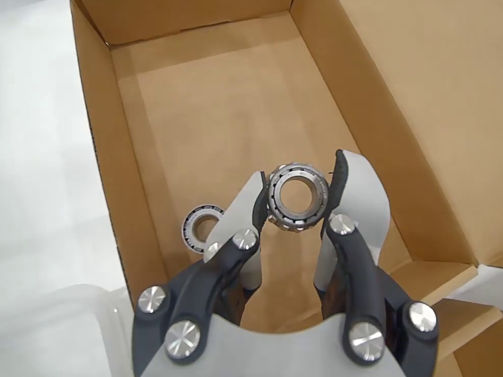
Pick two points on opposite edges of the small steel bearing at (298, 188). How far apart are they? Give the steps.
True size ≈ 3.3 cm
Opposite edges: (298, 163), (298, 231)
Size in pixels = 231 - 163 = 68 px
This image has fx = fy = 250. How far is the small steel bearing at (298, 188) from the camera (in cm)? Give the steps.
Distance from the camera = focal length * true size / size in pixels = 250 * 3.3 / 68 = 12.1 cm
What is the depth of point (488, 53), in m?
0.185
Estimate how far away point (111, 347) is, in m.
0.172
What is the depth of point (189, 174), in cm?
21.2
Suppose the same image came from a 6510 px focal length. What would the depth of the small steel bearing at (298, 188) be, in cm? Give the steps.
Distance from the camera = focal length * true size / size in pixels = 6510 * 3.3 / 68 = 315.9 cm
